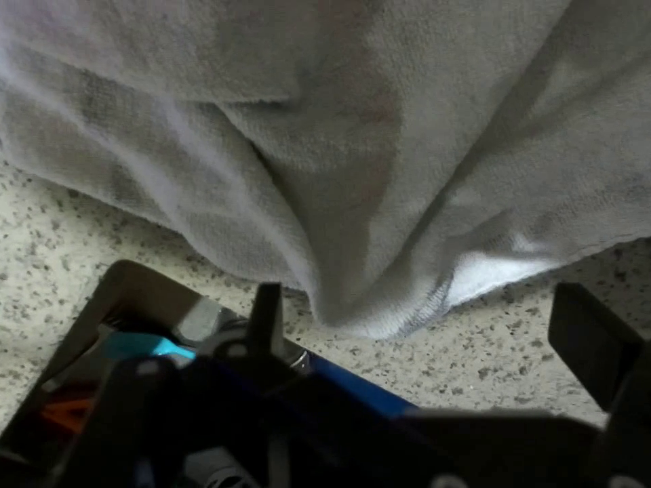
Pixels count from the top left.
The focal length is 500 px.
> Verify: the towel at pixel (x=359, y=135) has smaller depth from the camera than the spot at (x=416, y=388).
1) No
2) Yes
2)
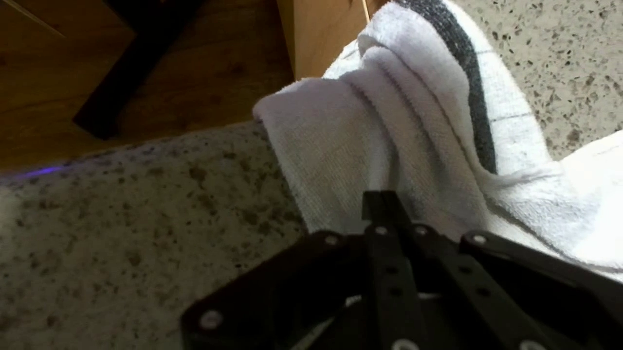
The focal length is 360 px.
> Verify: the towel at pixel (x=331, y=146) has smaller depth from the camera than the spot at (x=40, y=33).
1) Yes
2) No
1)
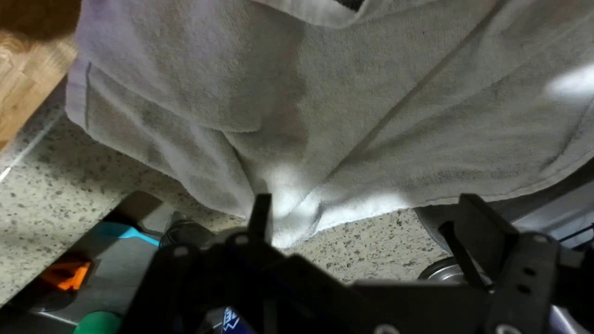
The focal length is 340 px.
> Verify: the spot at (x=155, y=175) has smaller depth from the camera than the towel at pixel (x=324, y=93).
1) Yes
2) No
2)
